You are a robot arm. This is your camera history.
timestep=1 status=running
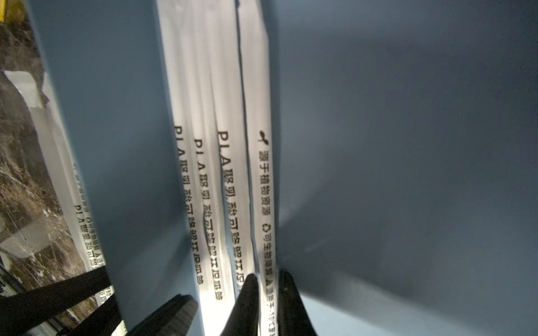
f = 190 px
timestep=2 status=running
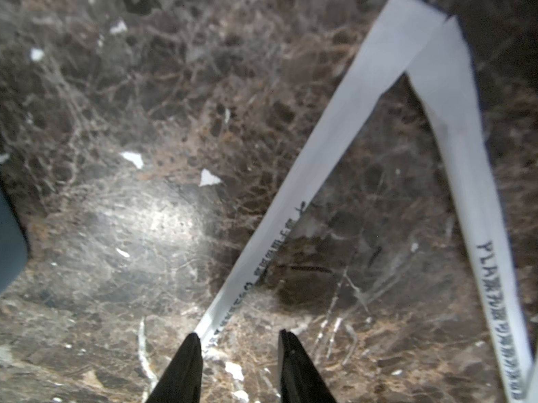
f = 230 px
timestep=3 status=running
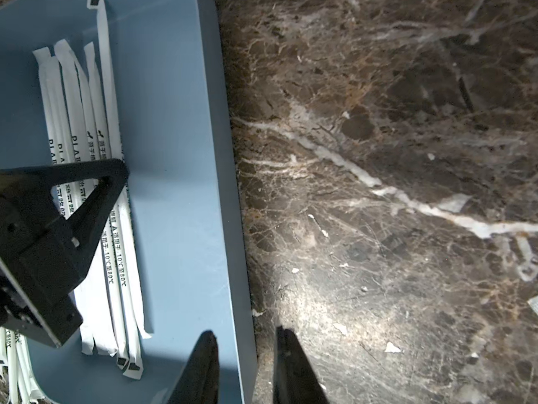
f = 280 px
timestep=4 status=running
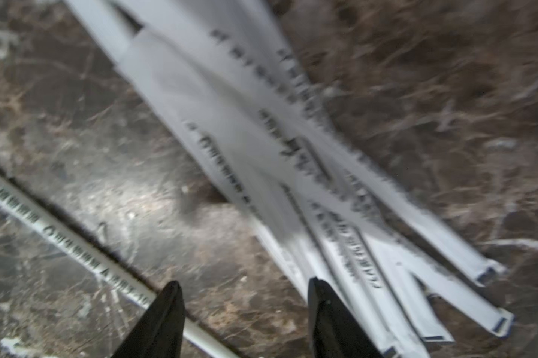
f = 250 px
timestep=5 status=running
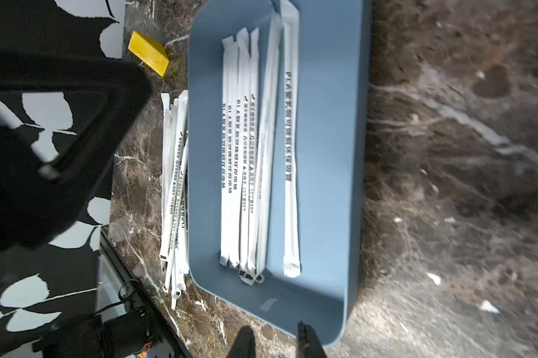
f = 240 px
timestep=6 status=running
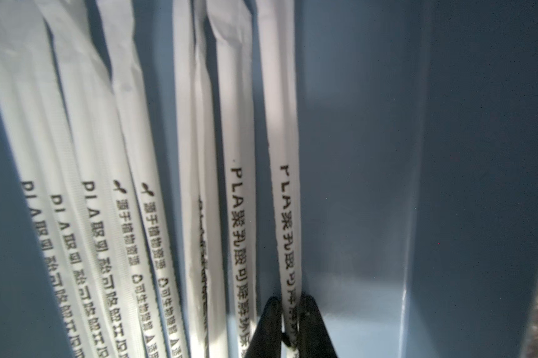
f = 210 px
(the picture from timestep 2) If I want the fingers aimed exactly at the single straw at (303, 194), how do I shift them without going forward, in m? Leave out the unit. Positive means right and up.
[0.023, 0.055]

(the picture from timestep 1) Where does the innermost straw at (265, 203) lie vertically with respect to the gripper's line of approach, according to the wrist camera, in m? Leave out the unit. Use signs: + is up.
0.040

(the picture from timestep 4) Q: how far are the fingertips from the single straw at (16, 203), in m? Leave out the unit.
0.102

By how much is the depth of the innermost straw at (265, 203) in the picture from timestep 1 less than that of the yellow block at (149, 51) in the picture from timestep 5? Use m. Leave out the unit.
0.273

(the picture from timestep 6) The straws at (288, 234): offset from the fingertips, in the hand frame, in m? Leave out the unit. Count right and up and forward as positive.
[0.000, 0.033, 0.004]

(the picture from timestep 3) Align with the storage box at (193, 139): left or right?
left

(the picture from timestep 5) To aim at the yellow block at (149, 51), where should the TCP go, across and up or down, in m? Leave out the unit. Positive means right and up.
[-0.189, 0.115]

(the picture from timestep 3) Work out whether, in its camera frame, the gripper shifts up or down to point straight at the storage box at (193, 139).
up

